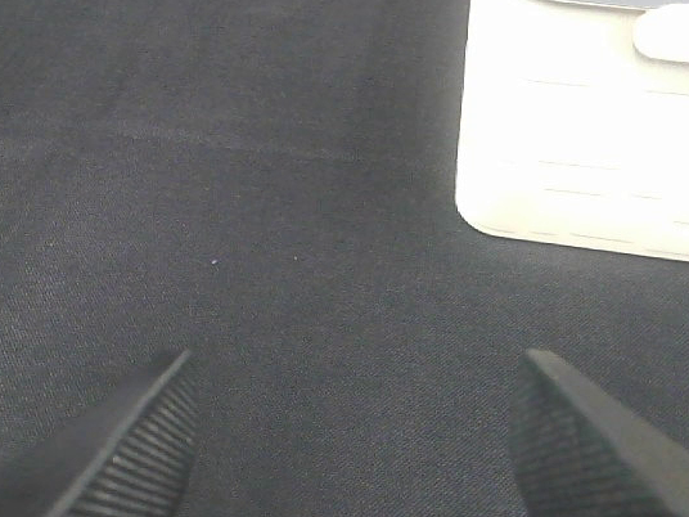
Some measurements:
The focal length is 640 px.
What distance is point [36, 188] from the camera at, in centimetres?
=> 43
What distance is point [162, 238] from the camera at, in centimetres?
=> 40
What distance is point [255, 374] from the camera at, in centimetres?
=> 35
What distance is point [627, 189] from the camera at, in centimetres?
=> 34
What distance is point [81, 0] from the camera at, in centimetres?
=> 54
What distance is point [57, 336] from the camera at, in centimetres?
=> 37
